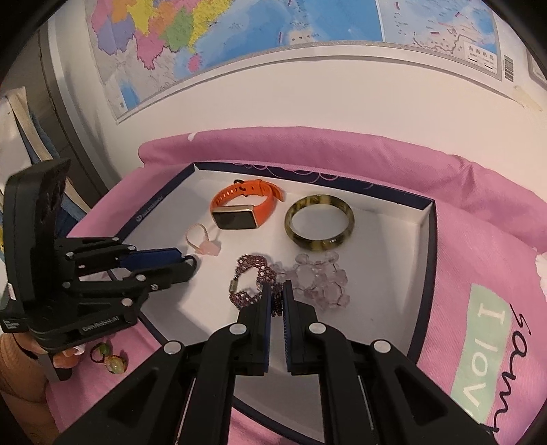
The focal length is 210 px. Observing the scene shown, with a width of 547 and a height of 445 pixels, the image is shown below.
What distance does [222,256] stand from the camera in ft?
0.605

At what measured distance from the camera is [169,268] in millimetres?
152

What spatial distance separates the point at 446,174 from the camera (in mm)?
162

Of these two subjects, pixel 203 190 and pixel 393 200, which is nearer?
pixel 393 200

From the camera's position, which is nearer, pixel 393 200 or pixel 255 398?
pixel 255 398

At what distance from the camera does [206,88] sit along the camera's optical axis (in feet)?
0.884

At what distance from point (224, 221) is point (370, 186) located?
0.138m

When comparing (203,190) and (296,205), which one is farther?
(203,190)

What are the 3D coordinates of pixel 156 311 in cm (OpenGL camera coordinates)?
(-10.7, -6.7, -15.9)

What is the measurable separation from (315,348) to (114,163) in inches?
47.74

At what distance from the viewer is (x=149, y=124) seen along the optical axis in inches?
16.44

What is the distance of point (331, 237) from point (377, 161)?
113 mm

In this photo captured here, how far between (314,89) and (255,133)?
0.110 metres

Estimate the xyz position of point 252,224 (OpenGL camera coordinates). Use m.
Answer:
(-0.020, 0.012, -0.191)

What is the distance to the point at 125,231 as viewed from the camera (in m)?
0.211

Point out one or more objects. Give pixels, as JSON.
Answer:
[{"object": "clear bead bracelet", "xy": [321, 282]}]

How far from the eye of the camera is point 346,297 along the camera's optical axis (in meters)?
0.130

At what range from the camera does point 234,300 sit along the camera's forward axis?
15.0 centimetres
